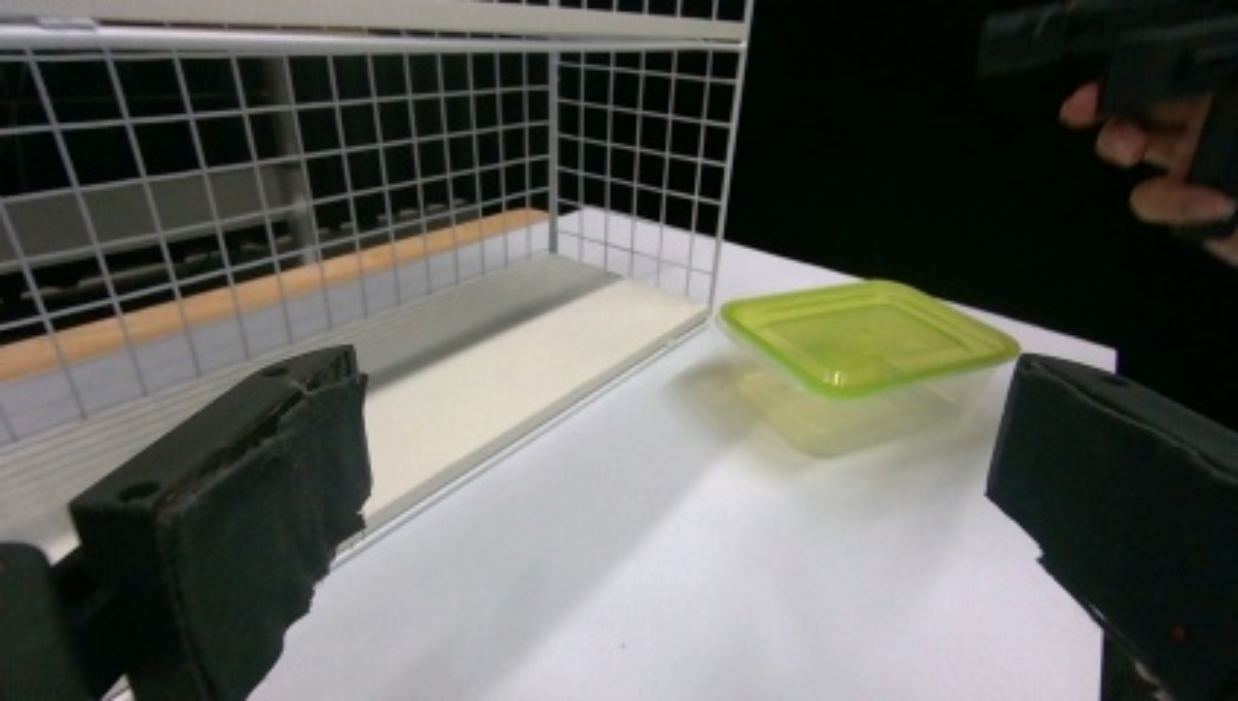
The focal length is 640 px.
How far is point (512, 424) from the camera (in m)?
0.322
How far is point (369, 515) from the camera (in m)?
0.261
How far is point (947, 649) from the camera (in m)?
0.238
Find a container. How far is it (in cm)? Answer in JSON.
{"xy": [865, 351], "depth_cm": 34.4}
